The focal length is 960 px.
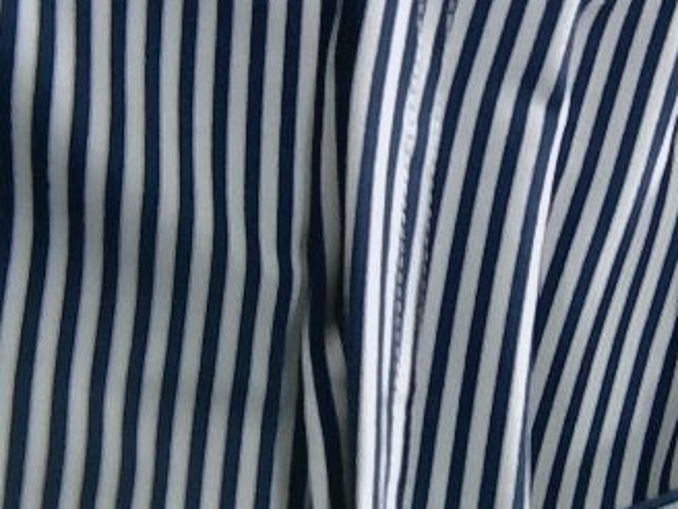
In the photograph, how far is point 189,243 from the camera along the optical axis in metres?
0.167

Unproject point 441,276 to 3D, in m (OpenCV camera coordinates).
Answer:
(0.019, 0.004, 0.173)

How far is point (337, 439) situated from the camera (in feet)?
0.553

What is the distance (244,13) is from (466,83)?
0.137 ft

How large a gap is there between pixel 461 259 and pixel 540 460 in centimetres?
4.2

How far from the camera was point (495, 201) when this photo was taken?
0.568 ft

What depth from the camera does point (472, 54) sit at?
17.6cm

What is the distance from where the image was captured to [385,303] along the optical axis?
0.170 meters

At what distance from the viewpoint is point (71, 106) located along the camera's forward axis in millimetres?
165

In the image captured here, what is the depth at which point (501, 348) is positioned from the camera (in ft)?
0.564

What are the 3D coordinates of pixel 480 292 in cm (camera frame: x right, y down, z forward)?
(2.6, 0.7, 17.2)

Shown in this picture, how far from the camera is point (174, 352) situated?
16.7 centimetres

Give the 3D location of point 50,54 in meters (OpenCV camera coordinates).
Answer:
(-0.048, -0.034, 0.165)

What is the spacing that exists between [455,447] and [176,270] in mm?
59

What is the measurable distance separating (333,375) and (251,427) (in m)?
0.017

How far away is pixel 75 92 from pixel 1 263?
0.103 ft

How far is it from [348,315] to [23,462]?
0.059m

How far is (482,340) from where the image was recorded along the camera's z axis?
0.564ft
